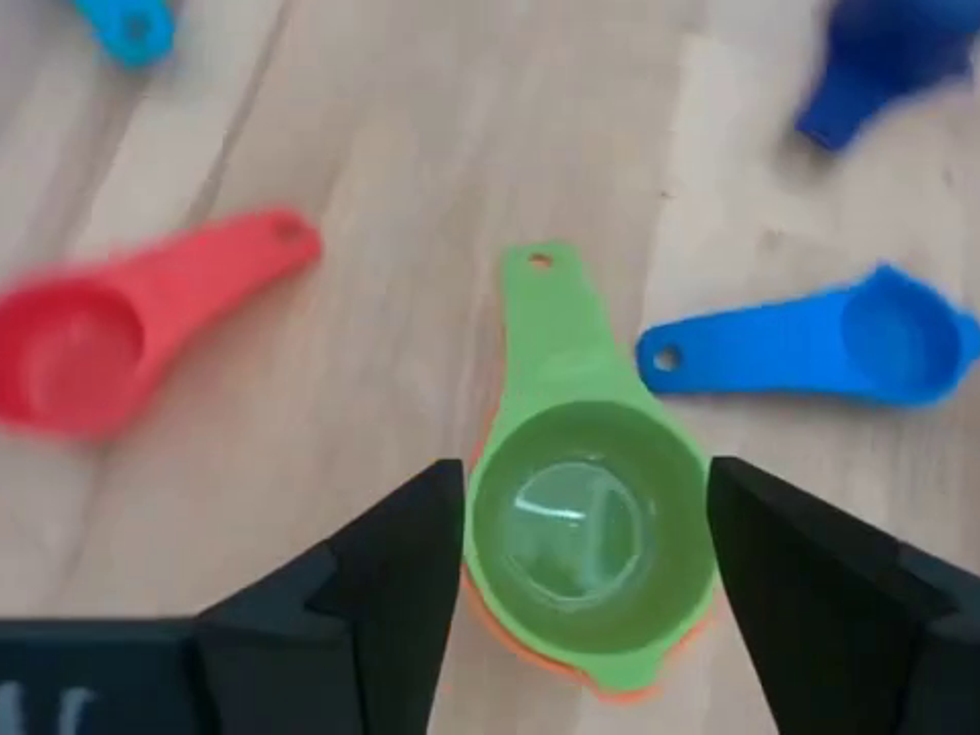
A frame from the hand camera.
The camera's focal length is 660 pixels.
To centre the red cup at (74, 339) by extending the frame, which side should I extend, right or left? left
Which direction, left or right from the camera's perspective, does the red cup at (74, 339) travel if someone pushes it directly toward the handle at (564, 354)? right
